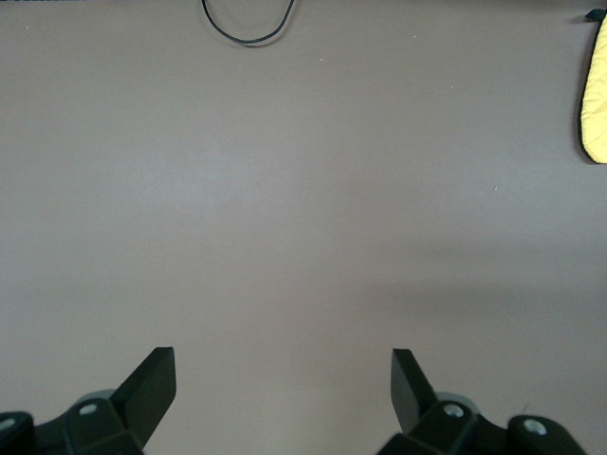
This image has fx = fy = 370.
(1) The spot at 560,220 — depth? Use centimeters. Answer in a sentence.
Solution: In this image, the depth of the spot at 560,220 is roughly 60.4 cm.
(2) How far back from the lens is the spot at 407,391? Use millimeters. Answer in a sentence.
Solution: The z-distance from the camera to the spot at 407,391 is 126 mm.
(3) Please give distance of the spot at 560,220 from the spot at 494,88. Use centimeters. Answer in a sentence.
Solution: The 3D distance between the spot at 560,220 and the spot at 494,88 comes to 24.3 cm.
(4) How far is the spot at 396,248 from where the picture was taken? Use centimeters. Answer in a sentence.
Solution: Seen from the camera, the spot at 396,248 lies at a depth of 62.2 cm.
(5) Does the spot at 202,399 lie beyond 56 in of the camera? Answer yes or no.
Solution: No
